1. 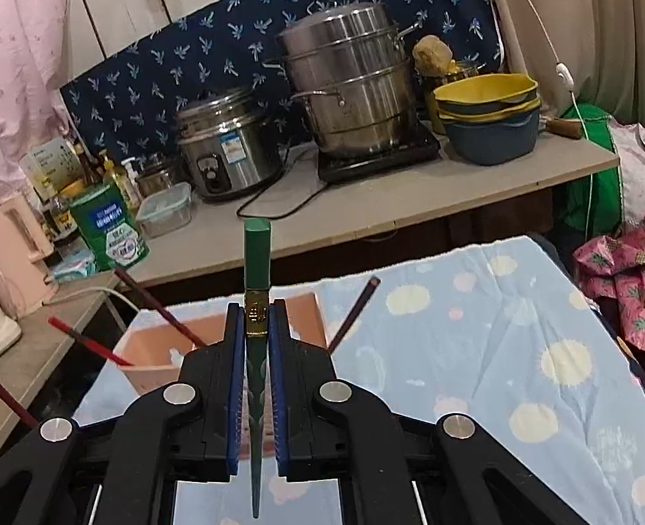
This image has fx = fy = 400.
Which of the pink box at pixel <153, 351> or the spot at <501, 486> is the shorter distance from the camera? The spot at <501, 486>
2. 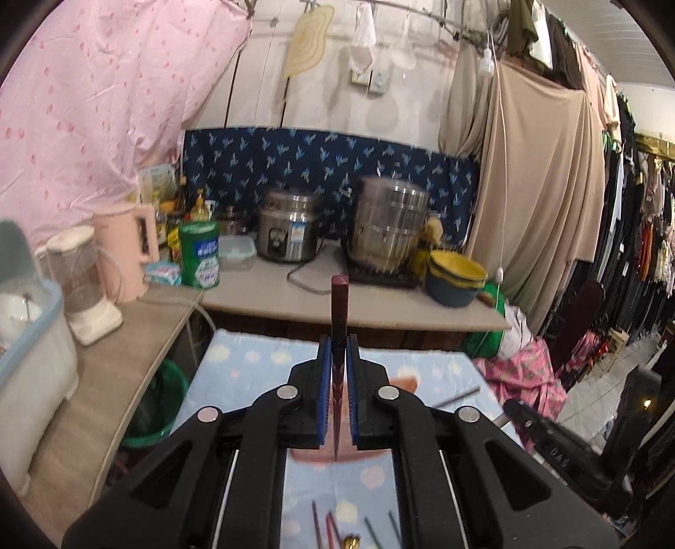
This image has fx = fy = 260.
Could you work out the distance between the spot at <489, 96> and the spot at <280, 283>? About 129.9 centimetres
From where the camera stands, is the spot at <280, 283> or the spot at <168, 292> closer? The spot at <168, 292>
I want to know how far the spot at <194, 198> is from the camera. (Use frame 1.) About 110.5 centimetres
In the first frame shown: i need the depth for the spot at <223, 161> About 93.5 centimetres
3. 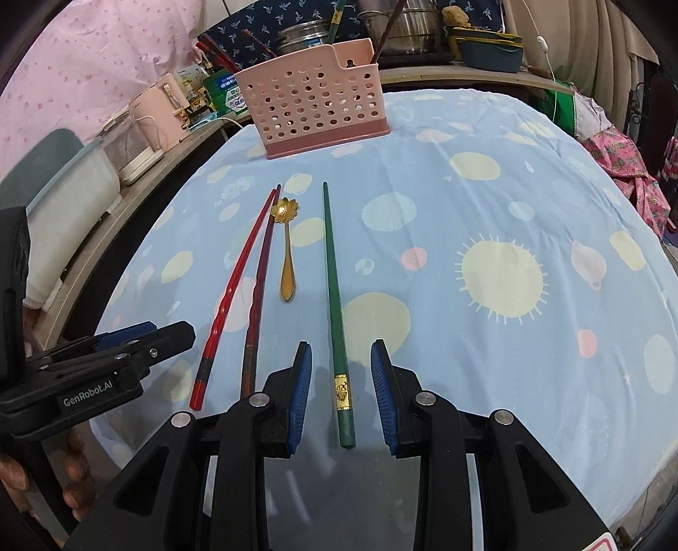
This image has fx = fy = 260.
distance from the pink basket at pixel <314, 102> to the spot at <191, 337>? About 30.9 centimetres
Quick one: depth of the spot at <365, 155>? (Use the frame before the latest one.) About 107.4 centimetres
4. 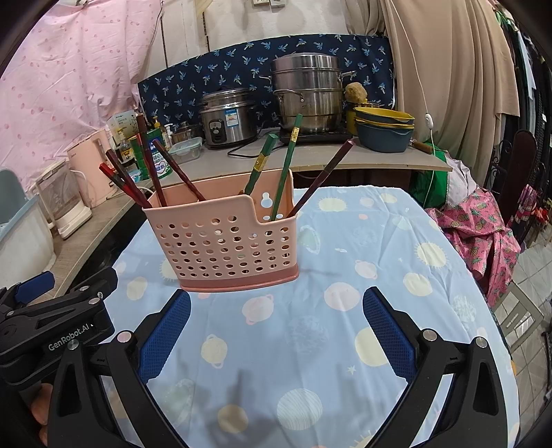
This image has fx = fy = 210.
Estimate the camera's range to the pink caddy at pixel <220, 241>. About 25.2 centimetres
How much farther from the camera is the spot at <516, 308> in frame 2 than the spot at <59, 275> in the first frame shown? 26.3 centimetres
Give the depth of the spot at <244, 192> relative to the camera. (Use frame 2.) About 113.0 centimetres
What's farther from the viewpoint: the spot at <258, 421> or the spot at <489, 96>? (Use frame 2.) The spot at <489, 96>
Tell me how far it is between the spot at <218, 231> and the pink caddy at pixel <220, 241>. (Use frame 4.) About 1.4 centimetres
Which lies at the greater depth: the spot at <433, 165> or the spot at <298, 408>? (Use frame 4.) The spot at <433, 165>
